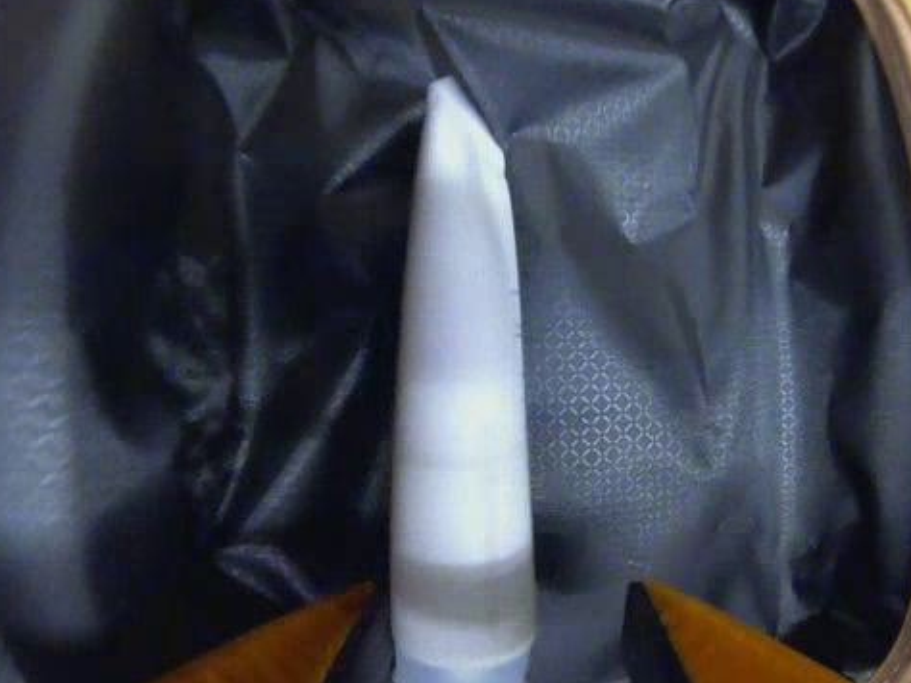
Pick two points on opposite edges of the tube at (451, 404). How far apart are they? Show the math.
True span ≈ 2.9 cm
Edges: (394, 404), (525, 404)
Apparent span = 525 - 394 = 131 px
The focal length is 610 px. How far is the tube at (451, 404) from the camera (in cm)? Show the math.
Depth = focal length × true span / apparent span = 610 × 2.9 / 131 = 13.5 cm
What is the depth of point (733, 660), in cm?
9.6
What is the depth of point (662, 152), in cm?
19.0
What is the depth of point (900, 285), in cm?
16.8
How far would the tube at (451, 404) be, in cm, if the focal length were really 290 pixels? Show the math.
Depth = focal length × true span / apparent span = 290 × 2.9 / 131 = 6.4 cm
